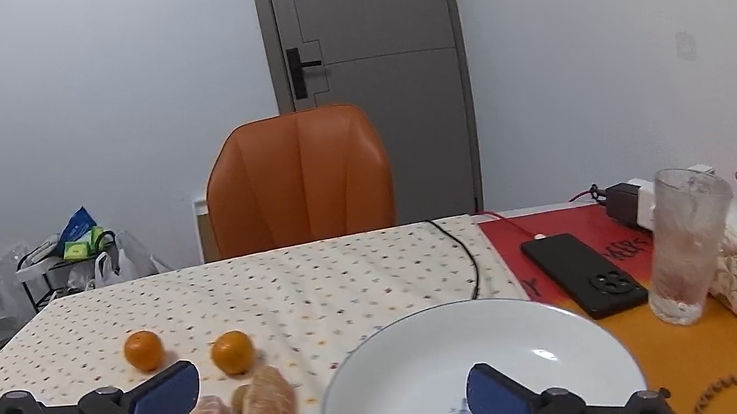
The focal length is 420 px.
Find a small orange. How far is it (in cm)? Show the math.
Location: (233, 354)
Edge pixels: (212, 360), (253, 346)
Apparent span = √((253 − 212)² + (360 − 346)²) = 43 px
Real span ≈ 3.9 cm
Distance = focal length × real span / apparent span = 420 × 3.9 / 43 = 38.1 cm
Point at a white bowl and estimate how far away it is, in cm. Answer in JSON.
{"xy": [398, 390], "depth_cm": 29.4}
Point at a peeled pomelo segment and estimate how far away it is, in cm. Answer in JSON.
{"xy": [270, 405], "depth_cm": 28.7}
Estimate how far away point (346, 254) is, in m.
0.551
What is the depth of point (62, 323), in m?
0.538
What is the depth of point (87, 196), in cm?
195.5
